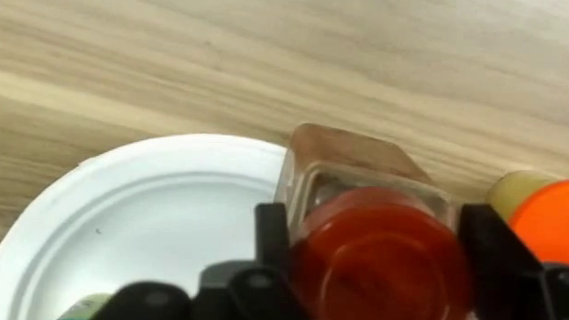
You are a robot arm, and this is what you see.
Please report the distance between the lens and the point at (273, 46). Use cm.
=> Looks like 29.6 centimeters.
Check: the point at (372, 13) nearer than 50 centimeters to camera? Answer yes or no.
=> yes
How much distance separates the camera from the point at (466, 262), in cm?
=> Roughly 15.9 centimeters from the viewpoint.
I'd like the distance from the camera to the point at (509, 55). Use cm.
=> 29.8 centimeters or so.
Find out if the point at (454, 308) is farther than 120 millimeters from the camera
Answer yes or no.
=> yes
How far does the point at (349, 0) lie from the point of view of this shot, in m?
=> 0.293 meters or so.
